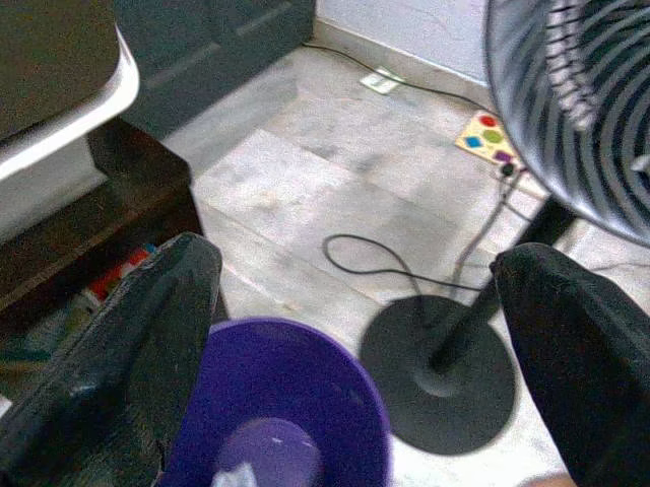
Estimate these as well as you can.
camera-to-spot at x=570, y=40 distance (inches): 9.4
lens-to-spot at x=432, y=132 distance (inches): 46.3
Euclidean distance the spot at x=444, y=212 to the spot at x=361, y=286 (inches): 11.7
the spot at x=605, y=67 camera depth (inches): 9.2
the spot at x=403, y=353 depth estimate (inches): 31.0
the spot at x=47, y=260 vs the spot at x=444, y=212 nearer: spot at x=47, y=260
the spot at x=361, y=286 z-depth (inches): 34.8
